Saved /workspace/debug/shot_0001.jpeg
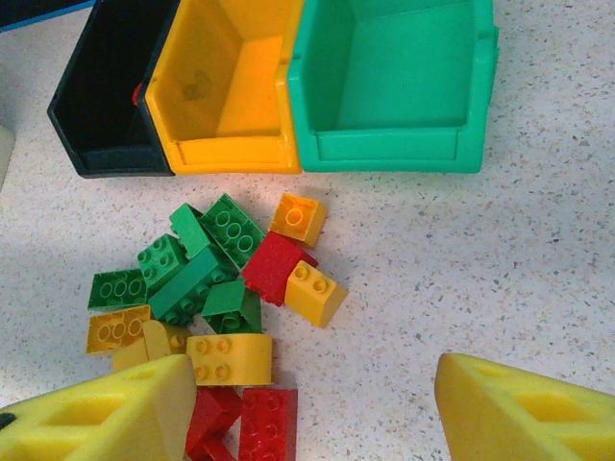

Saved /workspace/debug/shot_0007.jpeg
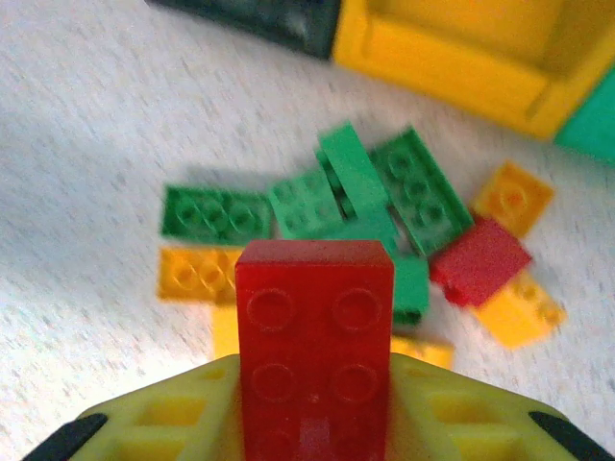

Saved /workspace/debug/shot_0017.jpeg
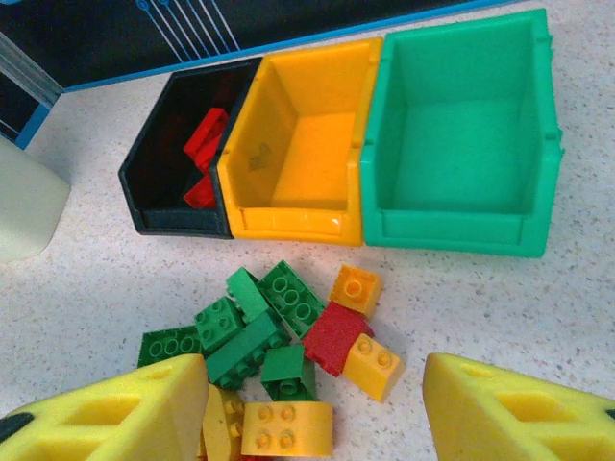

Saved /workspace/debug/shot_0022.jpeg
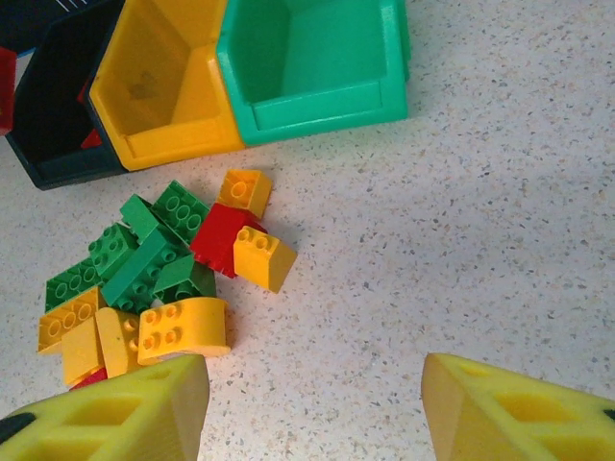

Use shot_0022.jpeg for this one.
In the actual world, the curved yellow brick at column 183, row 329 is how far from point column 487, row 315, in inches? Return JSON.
{"estimate_in": 7.0}

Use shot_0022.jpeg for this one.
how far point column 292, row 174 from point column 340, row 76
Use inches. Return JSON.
{"estimate_in": 3.7}

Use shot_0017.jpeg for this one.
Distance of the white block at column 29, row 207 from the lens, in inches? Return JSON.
{"estimate_in": 18.3}

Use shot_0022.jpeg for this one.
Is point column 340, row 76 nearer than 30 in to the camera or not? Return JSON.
{"estimate": true}

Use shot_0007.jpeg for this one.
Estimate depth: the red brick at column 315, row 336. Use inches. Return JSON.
{"estimate_in": 2.9}

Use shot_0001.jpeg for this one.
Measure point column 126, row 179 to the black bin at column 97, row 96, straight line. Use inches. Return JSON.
{"estimate_in": 3.4}

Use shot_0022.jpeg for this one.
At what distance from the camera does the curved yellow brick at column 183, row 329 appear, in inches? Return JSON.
{"estimate_in": 9.0}

